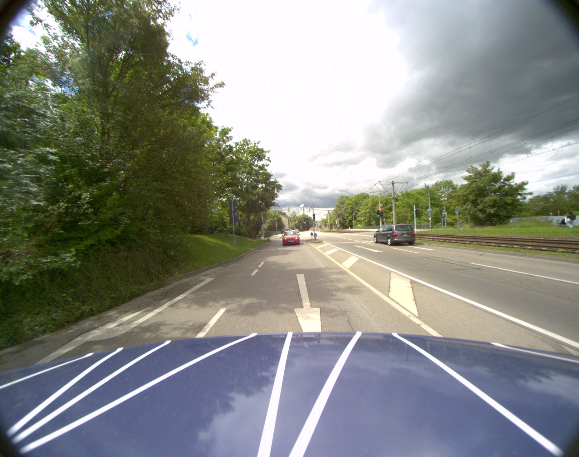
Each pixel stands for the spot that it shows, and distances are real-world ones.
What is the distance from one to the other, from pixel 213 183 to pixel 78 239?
170 inches

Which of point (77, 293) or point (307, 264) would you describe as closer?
point (77, 293)

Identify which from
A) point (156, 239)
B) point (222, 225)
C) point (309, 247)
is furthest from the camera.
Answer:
point (222, 225)

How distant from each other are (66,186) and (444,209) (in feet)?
187

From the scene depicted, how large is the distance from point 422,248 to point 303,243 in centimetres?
1227

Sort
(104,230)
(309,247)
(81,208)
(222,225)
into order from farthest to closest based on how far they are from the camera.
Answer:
(222,225) > (309,247) > (104,230) > (81,208)

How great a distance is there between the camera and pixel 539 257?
8.25 meters

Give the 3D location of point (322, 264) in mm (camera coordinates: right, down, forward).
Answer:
(1435, 1552, 9221)

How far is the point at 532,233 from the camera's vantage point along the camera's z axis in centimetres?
1654

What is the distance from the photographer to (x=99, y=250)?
5114 mm

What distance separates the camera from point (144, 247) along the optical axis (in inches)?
245

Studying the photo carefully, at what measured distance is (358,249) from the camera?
14477 mm

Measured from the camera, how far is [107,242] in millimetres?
5081

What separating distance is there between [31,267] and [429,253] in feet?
48.1

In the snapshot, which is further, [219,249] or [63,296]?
[219,249]

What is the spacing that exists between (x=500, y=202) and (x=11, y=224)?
4141cm

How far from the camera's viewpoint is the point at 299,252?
47.1 feet

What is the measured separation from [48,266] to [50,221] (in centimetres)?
138

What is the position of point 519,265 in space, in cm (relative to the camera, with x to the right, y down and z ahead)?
(837, 128, 742)

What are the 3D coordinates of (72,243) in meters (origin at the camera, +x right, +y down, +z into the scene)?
(-5.06, 0.29, 4.71)

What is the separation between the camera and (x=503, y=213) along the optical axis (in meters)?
27.2

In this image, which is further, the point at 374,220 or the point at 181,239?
the point at 374,220

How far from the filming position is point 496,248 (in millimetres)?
11733
